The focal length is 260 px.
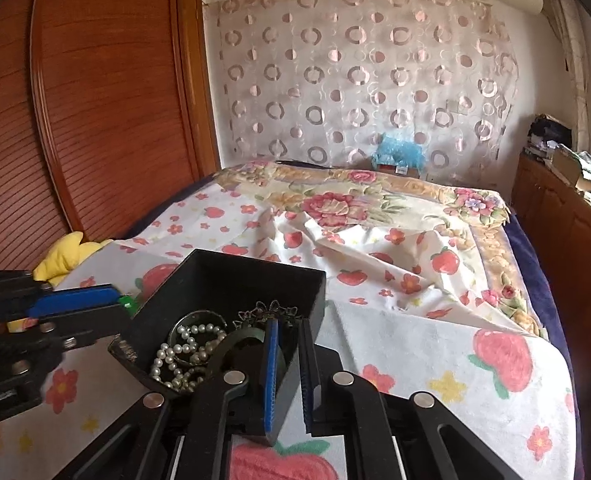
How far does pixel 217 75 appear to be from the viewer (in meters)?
1.792

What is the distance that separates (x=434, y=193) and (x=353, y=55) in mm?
1162

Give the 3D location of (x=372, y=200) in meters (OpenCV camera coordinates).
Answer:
(0.318, -0.166, 1.040)

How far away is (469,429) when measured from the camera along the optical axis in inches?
1.79

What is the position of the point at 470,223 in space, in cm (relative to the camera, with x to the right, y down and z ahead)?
(70.3, -8.0, 87.8)

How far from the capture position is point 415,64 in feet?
4.401

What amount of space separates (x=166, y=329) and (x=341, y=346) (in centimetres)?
15.3

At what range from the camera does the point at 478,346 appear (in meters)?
0.182

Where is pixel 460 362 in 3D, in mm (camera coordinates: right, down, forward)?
(144, 101, 172)

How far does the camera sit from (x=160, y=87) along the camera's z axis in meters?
0.884

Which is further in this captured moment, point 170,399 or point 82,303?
point 82,303

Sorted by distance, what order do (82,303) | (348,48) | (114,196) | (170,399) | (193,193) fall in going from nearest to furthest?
(170,399) < (82,303) < (114,196) < (193,193) < (348,48)

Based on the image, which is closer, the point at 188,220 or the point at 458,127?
the point at 188,220

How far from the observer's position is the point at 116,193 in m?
0.813

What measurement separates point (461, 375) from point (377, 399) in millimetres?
163

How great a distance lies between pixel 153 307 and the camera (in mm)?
184

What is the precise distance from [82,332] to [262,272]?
14.9 cm

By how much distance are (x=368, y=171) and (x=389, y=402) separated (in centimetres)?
128.8

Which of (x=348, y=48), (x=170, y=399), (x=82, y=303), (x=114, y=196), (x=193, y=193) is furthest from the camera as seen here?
(x=348, y=48)

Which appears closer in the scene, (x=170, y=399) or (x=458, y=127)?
(x=170, y=399)

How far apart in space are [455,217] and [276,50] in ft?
5.502

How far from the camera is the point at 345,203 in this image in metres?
1.032

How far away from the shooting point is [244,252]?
0.766m
